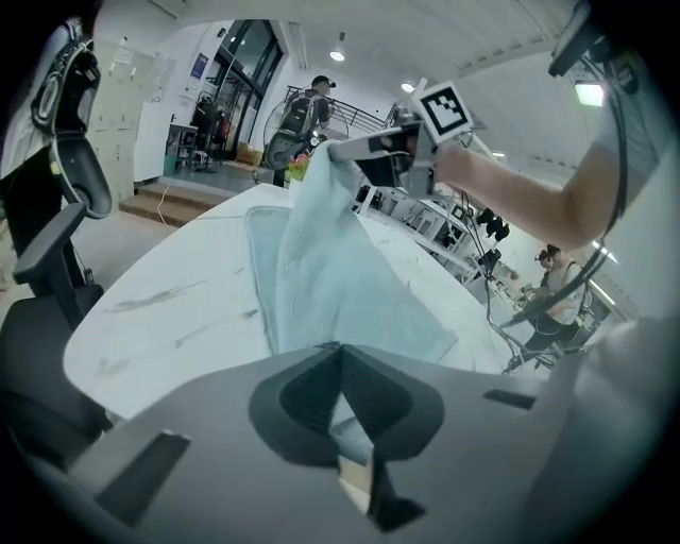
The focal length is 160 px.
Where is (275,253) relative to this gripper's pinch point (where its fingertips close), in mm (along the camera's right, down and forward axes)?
(-92, -73, 92)

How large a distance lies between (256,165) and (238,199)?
5.585 m

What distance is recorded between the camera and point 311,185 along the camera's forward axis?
191 mm

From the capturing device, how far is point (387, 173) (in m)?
0.238

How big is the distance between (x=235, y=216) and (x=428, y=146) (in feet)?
1.020

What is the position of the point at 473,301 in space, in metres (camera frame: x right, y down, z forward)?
(0.384, 0.094, 0.377)

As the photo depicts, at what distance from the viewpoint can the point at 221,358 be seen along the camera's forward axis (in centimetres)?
8.3

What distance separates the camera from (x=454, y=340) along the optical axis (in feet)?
0.638

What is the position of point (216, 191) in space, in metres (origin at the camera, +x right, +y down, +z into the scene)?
(-1.588, -0.992, 1.649)

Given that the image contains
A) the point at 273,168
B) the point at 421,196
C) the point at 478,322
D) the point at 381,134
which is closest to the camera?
the point at 381,134

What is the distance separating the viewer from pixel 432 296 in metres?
0.289

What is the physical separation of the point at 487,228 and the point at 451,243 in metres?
0.890

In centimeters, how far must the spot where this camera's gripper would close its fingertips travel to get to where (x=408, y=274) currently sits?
26.6

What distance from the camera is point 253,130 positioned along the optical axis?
4.101m

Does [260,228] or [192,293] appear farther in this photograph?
[260,228]

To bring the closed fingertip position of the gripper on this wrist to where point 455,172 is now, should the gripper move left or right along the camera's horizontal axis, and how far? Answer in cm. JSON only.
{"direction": "right", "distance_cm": 15.7}

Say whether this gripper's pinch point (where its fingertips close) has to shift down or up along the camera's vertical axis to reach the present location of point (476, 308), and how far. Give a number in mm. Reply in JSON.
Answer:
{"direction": "down", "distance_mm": 52}

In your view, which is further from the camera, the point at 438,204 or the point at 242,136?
the point at 242,136

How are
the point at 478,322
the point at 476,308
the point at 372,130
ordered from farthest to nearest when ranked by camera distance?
1. the point at 372,130
2. the point at 476,308
3. the point at 478,322

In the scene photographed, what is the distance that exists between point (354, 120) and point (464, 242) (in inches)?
252.81

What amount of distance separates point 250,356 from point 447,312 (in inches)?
12.27

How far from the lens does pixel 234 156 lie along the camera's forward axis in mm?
3896

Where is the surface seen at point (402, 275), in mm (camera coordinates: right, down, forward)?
(127, 14, 313)

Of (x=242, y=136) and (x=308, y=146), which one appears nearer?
(x=308, y=146)

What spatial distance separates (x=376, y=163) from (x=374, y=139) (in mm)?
64

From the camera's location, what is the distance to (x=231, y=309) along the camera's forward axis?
0.377ft

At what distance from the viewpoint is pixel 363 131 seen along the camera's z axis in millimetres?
5344
